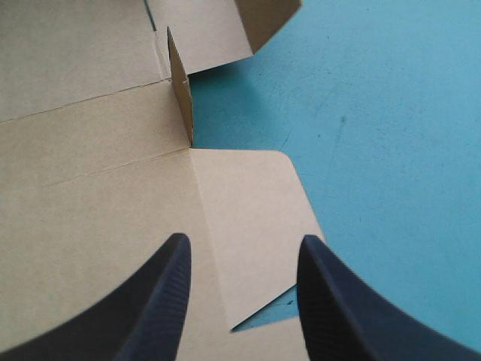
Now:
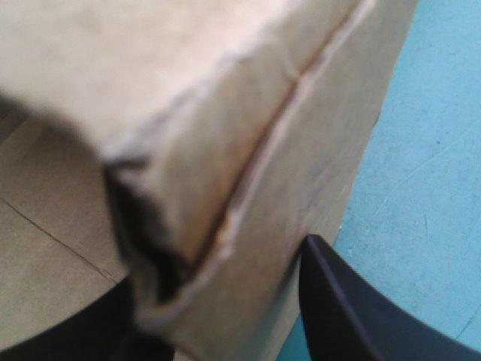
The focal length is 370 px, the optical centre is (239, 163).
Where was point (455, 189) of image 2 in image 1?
[270, 93]
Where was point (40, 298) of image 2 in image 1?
[47, 192]
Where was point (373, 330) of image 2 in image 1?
on the gripper
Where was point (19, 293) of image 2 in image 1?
[30, 194]
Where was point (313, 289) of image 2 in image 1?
on the gripper
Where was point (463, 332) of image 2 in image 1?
[284, 146]
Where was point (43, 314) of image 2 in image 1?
[52, 199]
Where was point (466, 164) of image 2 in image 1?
[274, 81]
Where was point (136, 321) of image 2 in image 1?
on the gripper
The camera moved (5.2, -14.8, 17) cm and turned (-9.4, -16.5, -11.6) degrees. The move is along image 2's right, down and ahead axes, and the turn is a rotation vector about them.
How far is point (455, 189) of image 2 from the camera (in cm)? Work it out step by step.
Match in image 1: (270, 93)
Lens distortion: small
Without the rotation = (270, 93) rotated by (9.4, 16.5, 11.6) degrees = (409, 40)
Disparity in y = 40 - 189 = -149 px
Pixels from centre = 40 - 163 = -123 px
Depth = (focal length * move down - pixels from centre * move ahead) / disparity = (370 * (-14.8) - (-123) * 17) / (-149) = (-5476 - (-2091)) / (-149) = -3385 / (-149) = 22.7 cm
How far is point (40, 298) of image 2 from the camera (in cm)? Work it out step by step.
Match in image 1: (47, 192)
Lens distortion: small
Without the rotation = (47, 192) rotated by (9.4, 16.5, 11.6) degrees = (170, 106)
Disparity in y = 106 - 298 = -192 px
Pixels from centre = 106 - 163 = -57 px
Depth = (focal length * move down - pixels from centre * move ahead) / disparity = (370 * (-14.8) - (-57) * 17) / (-192) = (-5476 - (-969)) / (-192) = -4507 / (-192) = 23.5 cm
